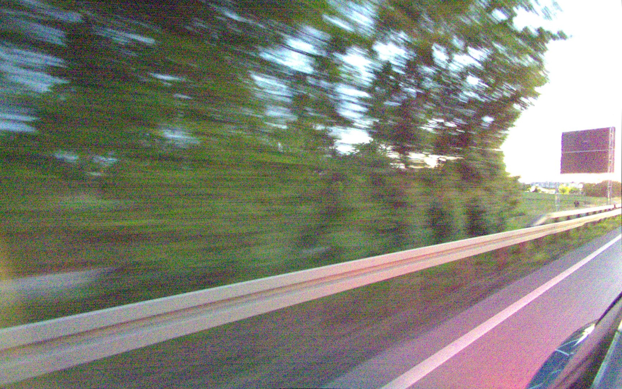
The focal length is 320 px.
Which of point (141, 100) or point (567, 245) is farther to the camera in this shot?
point (567, 245)

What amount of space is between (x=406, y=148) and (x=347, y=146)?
12.6ft

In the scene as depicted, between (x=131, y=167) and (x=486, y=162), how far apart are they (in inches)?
464

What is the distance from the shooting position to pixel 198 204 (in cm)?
457

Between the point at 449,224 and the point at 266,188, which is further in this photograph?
the point at 449,224

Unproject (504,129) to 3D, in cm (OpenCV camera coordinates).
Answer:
(806, -239, 1313)

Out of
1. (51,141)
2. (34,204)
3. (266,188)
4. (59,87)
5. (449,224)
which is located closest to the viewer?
(34,204)

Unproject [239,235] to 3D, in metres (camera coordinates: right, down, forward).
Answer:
(-1.07, 0.68, 5.09)

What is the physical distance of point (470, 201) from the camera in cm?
1071

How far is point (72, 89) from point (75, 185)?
115 centimetres

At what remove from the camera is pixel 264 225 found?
5.47 metres

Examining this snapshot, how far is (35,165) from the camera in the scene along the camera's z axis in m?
3.87

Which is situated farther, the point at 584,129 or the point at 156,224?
the point at 584,129

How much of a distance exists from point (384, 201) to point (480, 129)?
5616mm

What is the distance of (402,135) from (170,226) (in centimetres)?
607

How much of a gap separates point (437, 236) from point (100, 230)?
28.2 ft

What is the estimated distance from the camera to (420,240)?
988cm

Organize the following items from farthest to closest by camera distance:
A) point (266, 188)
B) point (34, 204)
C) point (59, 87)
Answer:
point (266, 188) → point (59, 87) → point (34, 204)

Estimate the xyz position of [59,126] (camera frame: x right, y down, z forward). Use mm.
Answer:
(-3172, -791, 4130)

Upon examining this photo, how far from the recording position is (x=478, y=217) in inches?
473

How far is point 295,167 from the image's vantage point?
20.8 ft

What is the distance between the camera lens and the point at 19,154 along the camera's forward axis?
4034 mm

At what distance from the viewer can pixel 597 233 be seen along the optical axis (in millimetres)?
13081
